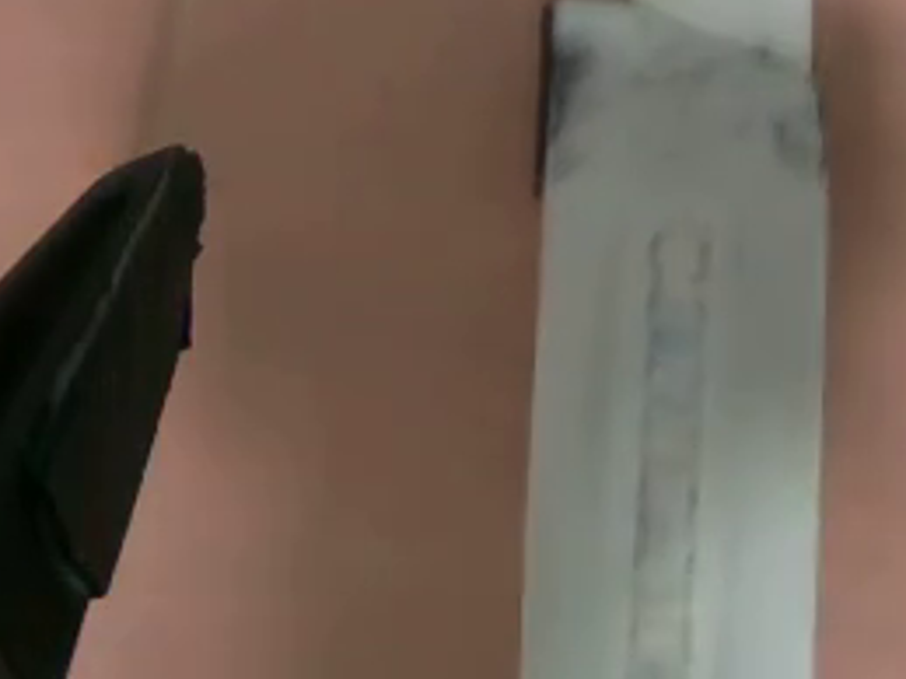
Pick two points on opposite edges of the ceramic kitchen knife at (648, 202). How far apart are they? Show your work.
True size ≈ 4.3 cm
Edges: (540, 199), (827, 208)
Size in pixels = √((827 - 540)² + (208 - 199)²) = 287 px
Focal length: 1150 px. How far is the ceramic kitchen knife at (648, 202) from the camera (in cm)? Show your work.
Depth = focal length · true size / size in pixels = 1150 · 4.3 / 287 = 17.2 cm
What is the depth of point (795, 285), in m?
0.165
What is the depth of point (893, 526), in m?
0.170
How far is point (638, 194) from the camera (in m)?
0.165
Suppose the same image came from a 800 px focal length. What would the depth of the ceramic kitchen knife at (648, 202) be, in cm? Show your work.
Depth = focal length · true size / size in pixels = 800 · 4.3 / 287 = 12.0 cm
